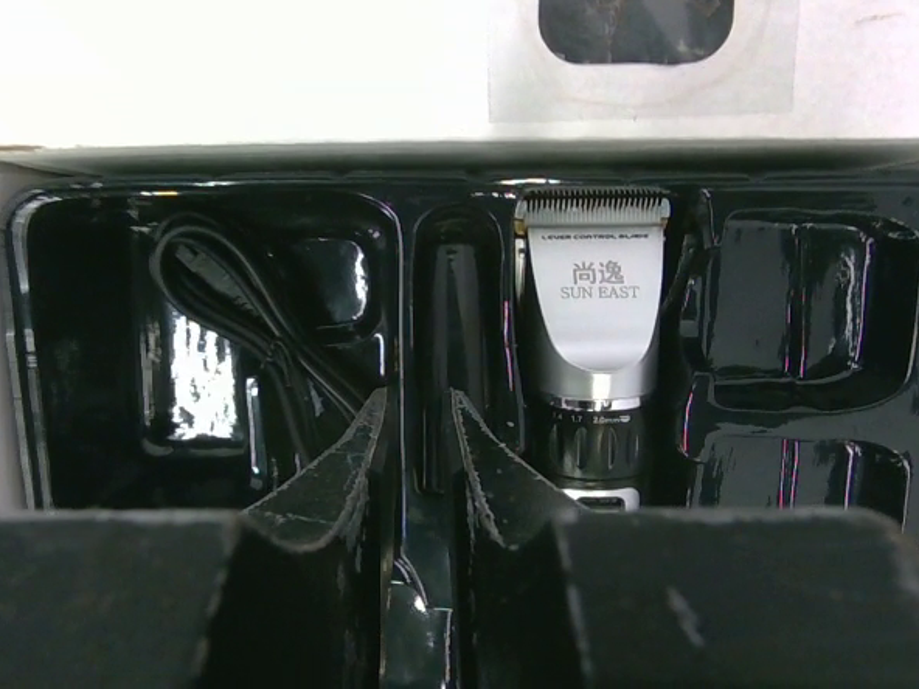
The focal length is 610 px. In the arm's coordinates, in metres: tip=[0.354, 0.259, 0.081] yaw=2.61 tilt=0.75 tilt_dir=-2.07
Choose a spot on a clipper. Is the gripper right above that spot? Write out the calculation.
Clipper: at (589, 255)
Where the gripper would land: (423, 385)
Offset right in the image ≈ 0.045 m
Offset up in the image ≈ 0.036 m
Image right, in the arm's axes = (cos(yaw), sin(yaw)) = (cos(2.61), sin(2.61)) = (-0.862, 0.507)
Image up, in the arm's axes = (-sin(yaw), cos(yaw)) = (-0.507, -0.862)
Move = offset right * image right + offset up * image up = 0.045 * (-0.862, 0.507) + 0.036 * (-0.507, -0.862) = (-0.057, -0.008) m
Target = tip + move = (0.354, 0.259) + (-0.057, -0.008) = (0.297, 0.251) m
Length of the move = sqrt((-0.057)^2 + (-0.008)^2) = 0.058 m
Lined up (within 0.02 m)? 0.058 >= 0.02, so no
